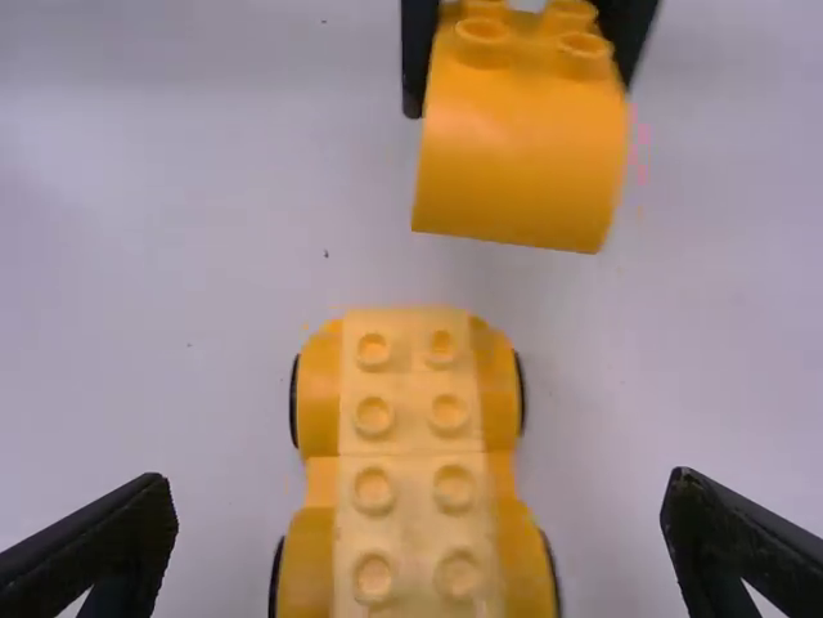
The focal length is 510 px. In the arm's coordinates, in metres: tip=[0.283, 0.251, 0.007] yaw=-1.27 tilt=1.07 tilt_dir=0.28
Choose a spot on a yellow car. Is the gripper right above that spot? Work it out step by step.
Yellow car: at (412, 451)
Going straight down, the gripper lands at: (415, 509)
Offset right in the image ≈ -0.001 m
Offset up in the image ≈ 0.012 m
Image right, in the arm's axes = (cos(yaw), sin(yaw)) = (cos(-1.27), sin(-1.27)) = (0.296, -0.955)
Image up, in the arm's axes = (-sin(yaw), cos(yaw)) = (0.955, 0.296)
Move = offset right × image right + offset up × image up = -0.001 × (0.296, -0.955) + 0.012 × (0.955, 0.296) = (0.011, 0.005) m
New position = tip + move = (0.283, 0.251) + (0.011, 0.005) = (0.294, 0.256) m
Distance to move = √(0.011² + 0.005²) = 0.012 m
Lined up (within 0.02 m)? 0.012 < 0.02, so yes
